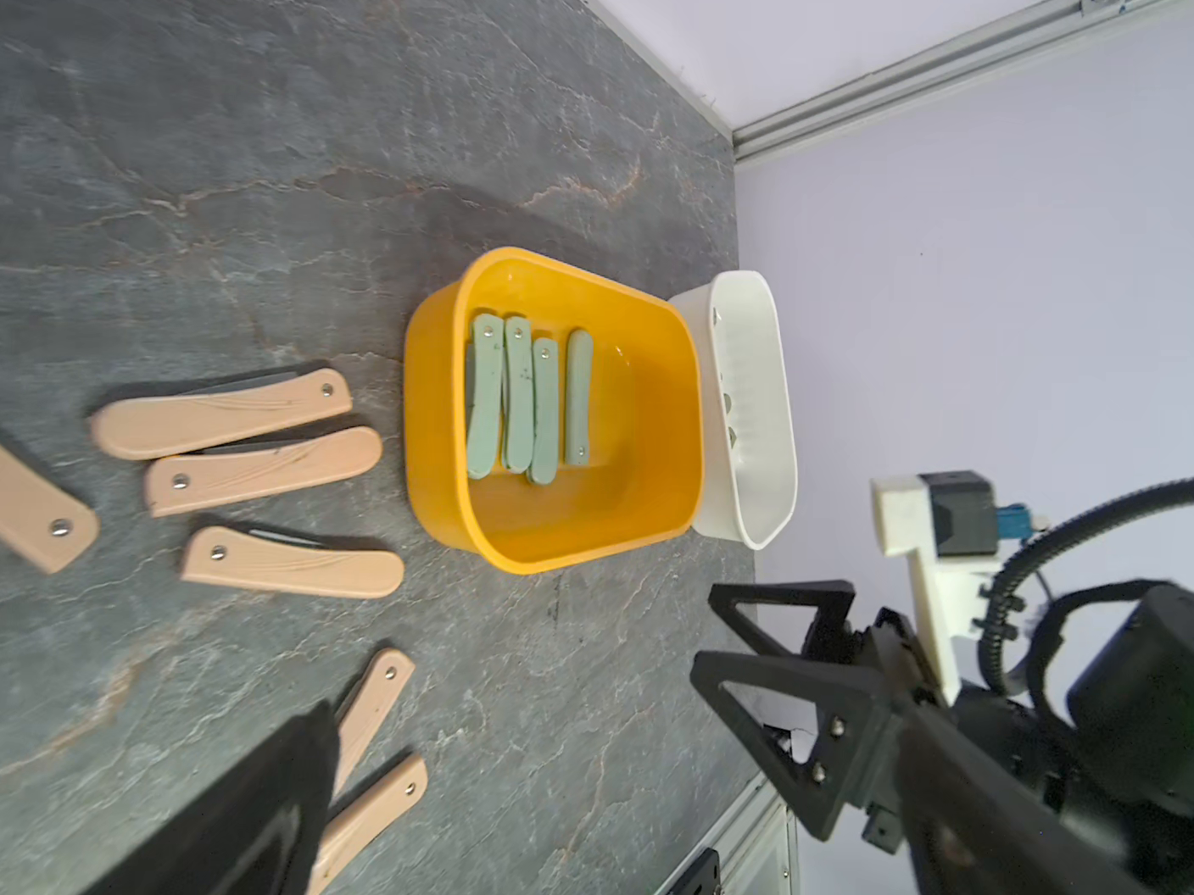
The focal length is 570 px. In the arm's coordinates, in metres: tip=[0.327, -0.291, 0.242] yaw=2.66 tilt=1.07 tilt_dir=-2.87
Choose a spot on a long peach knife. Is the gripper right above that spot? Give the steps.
Long peach knife: at (158, 425)
Going straight down, the gripper lands at: (147, 625)
Gap right in the image ≈ -0.008 m
Gap up in the image ≈ 0.073 m
Image right, in the arm's axes = (cos(yaw), sin(yaw)) = (cos(2.66), sin(2.66)) = (-0.886, 0.463)
Image up, in the arm's axes = (-sin(yaw), cos(yaw)) = (-0.463, -0.886)
Move = gap right × image right + gap up × image up = -0.008 × (-0.886, 0.463) + 0.073 × (-0.463, -0.886) = (-0.027, -0.068) m
New position = tip + move = (0.327, -0.291) + (-0.027, -0.068) = (0.300, -0.359) m
Length of the move = √((-0.027)² + (-0.068)²) = 0.073 m
Lined up (within 0.02 m)? 0.073 ≥ 0.02, so no
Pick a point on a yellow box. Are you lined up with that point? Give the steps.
Yellow box: at (621, 503)
Going straight down, the gripper lands at: (147, 625)
Gap right in the image ≈ 0.290 m
Gap up in the image ≈ 0.054 m
Image right, in the arm's axes = (cos(yaw), sin(yaw)) = (cos(2.66), sin(2.66)) = (-0.886, 0.463)
Image up, in the arm's axes = (-sin(yaw), cos(yaw)) = (-0.463, -0.886)
Move = gap right × image right + gap up × image up = 0.290 × (-0.886, 0.463) + 0.054 × (-0.463, -0.886) = (-0.282, 0.086) m
New position = tip + move = (0.327, -0.291) + (-0.282, 0.086) = (0.045, -0.205) m
Length of the move = √((-0.282)² + 0.086²) = 0.295 m
Lined up (within 0.02 m)? 0.295 ≥ 0.02, so no
